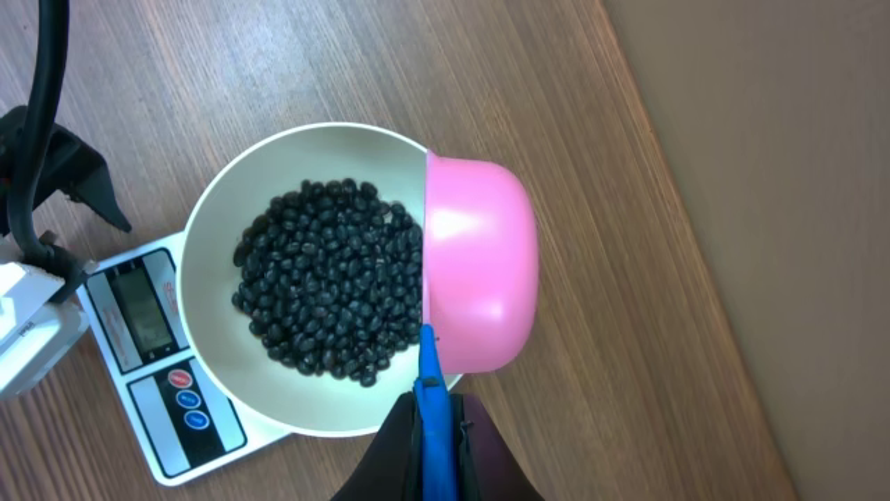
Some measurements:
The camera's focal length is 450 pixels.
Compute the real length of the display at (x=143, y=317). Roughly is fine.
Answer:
5 centimeters
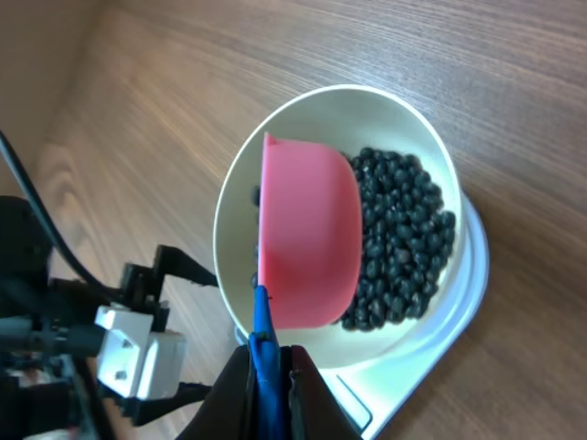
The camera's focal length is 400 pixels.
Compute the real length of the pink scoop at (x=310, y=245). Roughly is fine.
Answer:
7 centimeters
